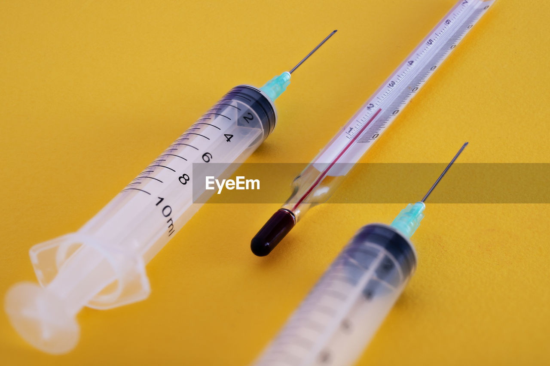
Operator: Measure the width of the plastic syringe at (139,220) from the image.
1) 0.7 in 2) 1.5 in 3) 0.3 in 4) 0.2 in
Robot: 1
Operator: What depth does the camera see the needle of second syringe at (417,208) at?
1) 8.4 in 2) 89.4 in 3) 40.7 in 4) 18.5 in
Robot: 1
